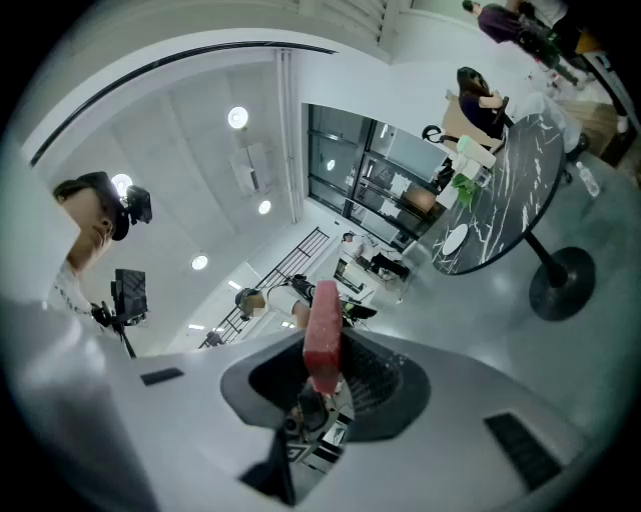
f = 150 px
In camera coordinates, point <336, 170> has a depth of 4.48 m.
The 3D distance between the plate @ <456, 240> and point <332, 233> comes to 6.04 m.
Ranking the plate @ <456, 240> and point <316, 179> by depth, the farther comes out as point <316, 179>.
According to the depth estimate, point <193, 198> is 3.50 m from the camera.
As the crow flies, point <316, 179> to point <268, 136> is 2.21 m.
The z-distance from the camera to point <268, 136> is 3.87 m.
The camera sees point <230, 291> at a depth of 5.50 m.
